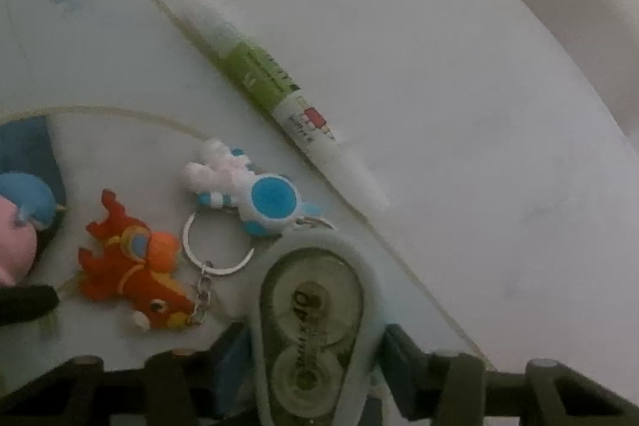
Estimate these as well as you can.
To place the red creature keychain at the green label, would a person move it down or up in the picture?

up

which way does the red creature keychain need to move to get to the green label? left or right?

right

Does the green label measure under 3 centimetres across?

yes

